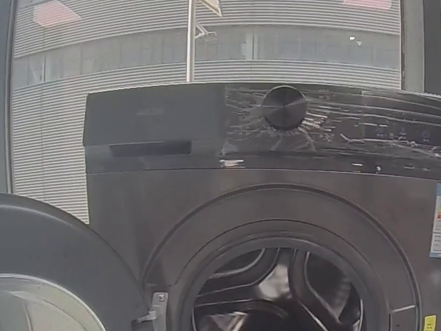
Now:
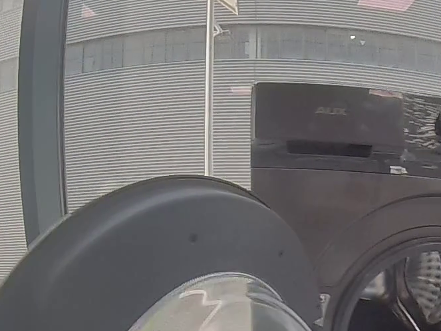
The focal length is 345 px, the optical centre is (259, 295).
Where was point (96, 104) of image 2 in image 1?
[39, 114]
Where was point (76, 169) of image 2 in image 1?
[23, 175]
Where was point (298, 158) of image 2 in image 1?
[123, 160]
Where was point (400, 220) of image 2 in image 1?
[233, 215]
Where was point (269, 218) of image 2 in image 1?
[48, 223]
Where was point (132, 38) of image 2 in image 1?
[70, 48]
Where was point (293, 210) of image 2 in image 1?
[124, 211]
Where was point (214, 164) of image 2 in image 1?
hidden
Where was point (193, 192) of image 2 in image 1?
out of view
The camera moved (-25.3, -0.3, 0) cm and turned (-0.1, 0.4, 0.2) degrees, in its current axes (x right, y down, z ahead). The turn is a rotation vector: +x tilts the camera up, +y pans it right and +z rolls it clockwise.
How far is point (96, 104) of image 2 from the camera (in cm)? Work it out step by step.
In image 1: (39, 114)
Lens distortion: too large to triangulate
Estimated depth ≈ 105.0 cm
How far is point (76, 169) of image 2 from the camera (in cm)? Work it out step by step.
In image 1: (23, 175)
Lens distortion: too large to triangulate
Estimated depth ≈ 111.9 cm
